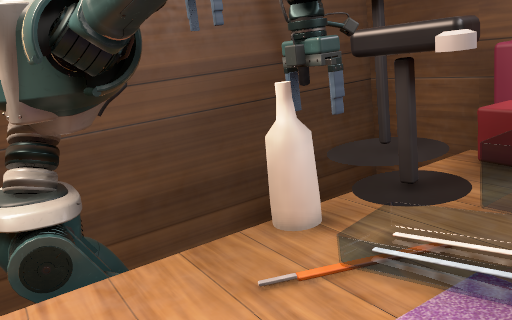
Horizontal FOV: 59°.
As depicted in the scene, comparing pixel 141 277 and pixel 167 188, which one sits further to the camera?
pixel 167 188

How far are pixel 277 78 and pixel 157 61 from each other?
50.0 cm

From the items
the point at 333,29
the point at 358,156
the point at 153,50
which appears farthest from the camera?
the point at 333,29

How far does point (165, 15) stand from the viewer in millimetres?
1532

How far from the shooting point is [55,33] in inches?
26.63

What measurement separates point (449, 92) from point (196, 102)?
3.196 feet

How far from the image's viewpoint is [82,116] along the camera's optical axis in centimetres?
87.6

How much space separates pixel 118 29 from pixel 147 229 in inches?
42.28

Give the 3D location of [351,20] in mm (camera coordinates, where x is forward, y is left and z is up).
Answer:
(811, -172, 251)

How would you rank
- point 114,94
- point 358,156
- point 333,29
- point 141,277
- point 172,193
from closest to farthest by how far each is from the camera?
point 141,277 < point 114,94 < point 358,156 < point 172,193 < point 333,29

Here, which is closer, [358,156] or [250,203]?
[358,156]

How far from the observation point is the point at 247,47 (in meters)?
1.716

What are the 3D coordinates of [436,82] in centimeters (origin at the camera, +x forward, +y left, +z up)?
(179.1, -71.5, 30.7)

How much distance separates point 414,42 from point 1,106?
79.2 cm

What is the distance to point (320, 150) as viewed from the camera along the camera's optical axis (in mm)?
1978

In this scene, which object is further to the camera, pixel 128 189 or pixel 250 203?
pixel 250 203

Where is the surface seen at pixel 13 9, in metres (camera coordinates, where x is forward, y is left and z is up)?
(0.755, 0.405, 0.252)

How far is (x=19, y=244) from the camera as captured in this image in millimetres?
788

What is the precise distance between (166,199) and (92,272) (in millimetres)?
803

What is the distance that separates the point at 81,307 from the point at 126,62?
1.347 feet

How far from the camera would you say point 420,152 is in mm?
1307

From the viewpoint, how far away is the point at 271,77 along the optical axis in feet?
5.878

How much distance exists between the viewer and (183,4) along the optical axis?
61.41 inches
